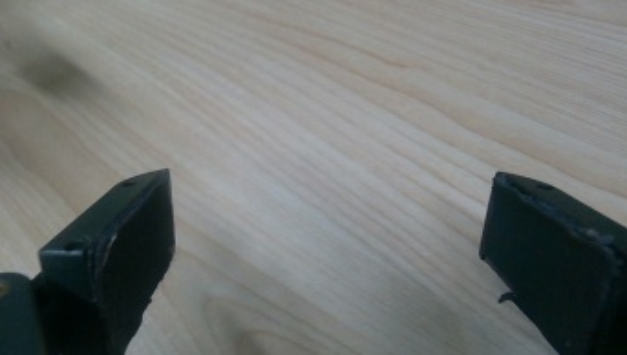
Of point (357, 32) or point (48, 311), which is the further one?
point (357, 32)

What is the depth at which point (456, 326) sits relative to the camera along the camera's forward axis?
113 mm

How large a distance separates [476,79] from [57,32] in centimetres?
21.7

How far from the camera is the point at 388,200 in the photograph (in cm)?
13.9

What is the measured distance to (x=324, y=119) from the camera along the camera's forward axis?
0.536 ft

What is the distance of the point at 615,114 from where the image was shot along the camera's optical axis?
16.2cm

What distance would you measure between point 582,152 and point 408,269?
8.3 cm

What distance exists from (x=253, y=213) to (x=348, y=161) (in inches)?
1.59

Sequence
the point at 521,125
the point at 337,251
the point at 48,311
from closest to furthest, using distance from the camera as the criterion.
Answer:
1. the point at 48,311
2. the point at 337,251
3. the point at 521,125

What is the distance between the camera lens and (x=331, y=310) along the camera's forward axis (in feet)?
0.38

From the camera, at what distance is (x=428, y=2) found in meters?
0.21

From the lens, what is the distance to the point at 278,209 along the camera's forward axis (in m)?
0.14

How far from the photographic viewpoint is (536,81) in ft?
0.57

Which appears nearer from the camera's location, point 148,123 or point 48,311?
point 48,311

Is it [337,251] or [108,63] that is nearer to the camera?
[337,251]

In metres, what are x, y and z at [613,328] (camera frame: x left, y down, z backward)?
(-0.045, 0.023, -0.062)

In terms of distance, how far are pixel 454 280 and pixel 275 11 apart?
0.541 ft

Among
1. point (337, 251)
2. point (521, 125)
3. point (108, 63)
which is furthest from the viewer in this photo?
point (108, 63)

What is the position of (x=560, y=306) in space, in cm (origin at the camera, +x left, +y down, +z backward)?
(-4.3, 2.2, -7.2)

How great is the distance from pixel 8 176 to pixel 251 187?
0.320ft

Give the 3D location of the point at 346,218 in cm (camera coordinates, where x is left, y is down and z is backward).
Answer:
(-1.1, 1.4, -13.5)

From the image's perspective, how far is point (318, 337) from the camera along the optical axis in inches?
4.41
